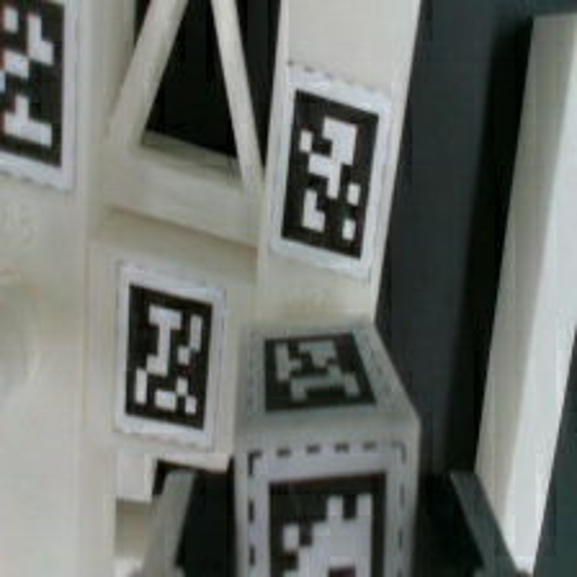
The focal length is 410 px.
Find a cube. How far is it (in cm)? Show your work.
Position in the image: (328, 452)
Edge pixels: (238, 448), (416, 448)
Apparent size = 416 - 238 = 178 px
True size ~ 2.9 cm
Distance from the camera = focal length * true size / apparent size = 410 * 2.9 / 178 = 6.7 cm
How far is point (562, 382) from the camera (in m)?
0.187
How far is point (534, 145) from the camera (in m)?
0.185
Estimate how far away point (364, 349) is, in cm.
8.3
